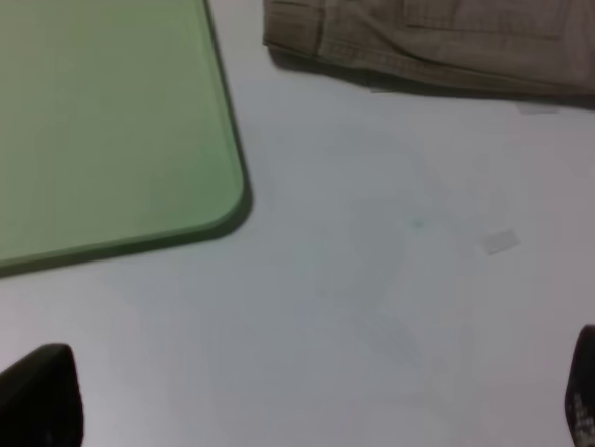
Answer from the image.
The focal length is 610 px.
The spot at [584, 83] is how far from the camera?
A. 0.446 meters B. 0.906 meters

A.

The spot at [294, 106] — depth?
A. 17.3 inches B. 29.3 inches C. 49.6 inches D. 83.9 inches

A.

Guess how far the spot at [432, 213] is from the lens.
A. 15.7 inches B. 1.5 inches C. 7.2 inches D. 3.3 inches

A.

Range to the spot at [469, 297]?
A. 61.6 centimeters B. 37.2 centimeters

B.

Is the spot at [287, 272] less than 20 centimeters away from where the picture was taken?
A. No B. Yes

A.

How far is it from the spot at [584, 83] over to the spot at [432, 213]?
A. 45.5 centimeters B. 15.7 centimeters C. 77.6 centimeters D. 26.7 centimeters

B.

